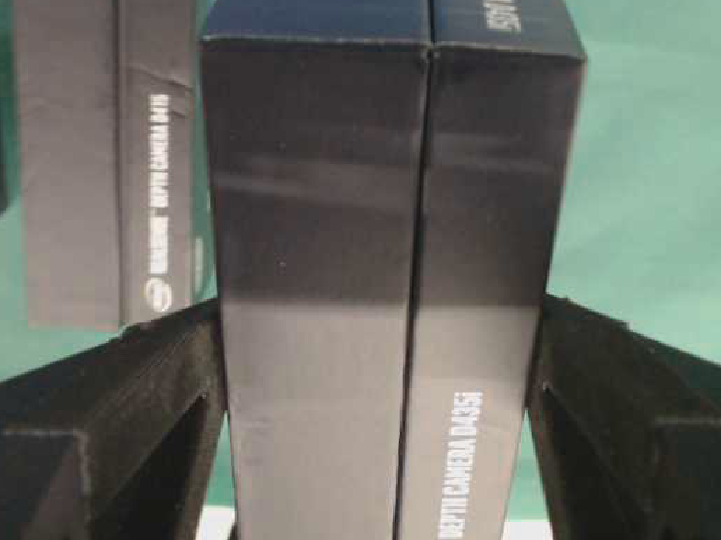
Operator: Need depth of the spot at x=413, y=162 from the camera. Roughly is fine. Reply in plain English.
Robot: Roughly 0.11 metres from the viewpoint.
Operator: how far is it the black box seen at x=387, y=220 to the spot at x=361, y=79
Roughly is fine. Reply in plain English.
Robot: Close to 0.02 metres.
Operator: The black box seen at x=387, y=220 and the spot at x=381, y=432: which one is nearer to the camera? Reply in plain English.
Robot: The black box seen at x=387, y=220 is closer.
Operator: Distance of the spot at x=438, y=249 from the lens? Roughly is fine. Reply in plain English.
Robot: Looks like 0.12 metres.
